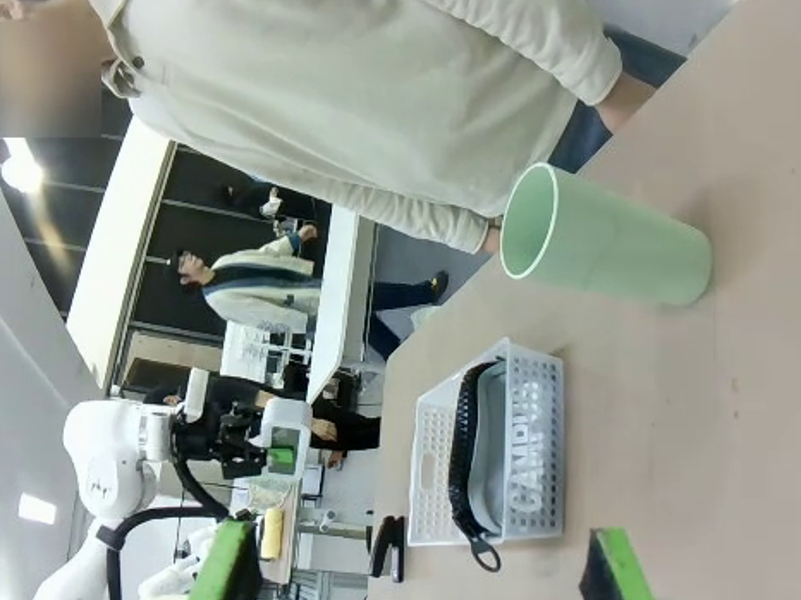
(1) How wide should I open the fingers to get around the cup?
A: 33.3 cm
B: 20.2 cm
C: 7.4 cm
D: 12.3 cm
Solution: C
